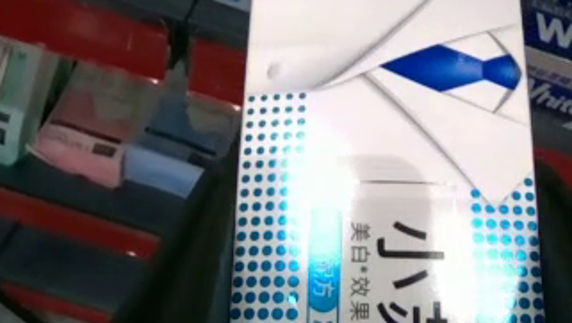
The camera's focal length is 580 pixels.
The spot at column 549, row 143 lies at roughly 0.354 metres from the camera.
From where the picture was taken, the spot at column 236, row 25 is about 0.366 metres away.
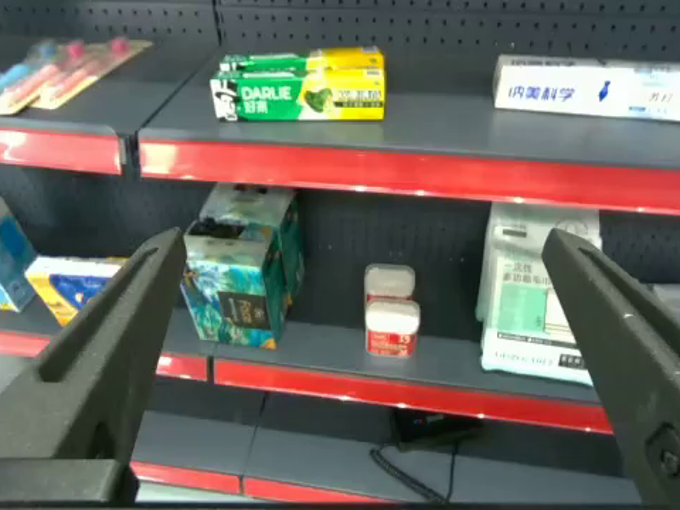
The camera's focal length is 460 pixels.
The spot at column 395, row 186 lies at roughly 0.455 metres from the camera.
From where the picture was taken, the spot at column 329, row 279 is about 0.877 metres away.
